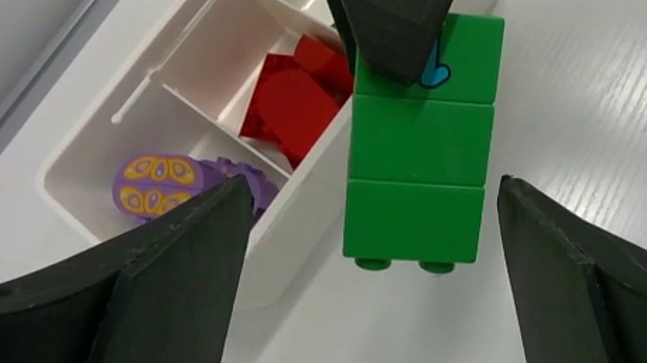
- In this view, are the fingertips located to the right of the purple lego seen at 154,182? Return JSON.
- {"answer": true}
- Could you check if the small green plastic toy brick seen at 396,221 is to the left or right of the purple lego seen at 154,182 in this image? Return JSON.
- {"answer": "right"}
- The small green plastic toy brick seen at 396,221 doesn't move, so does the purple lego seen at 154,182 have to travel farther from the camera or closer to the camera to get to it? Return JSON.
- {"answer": "closer"}
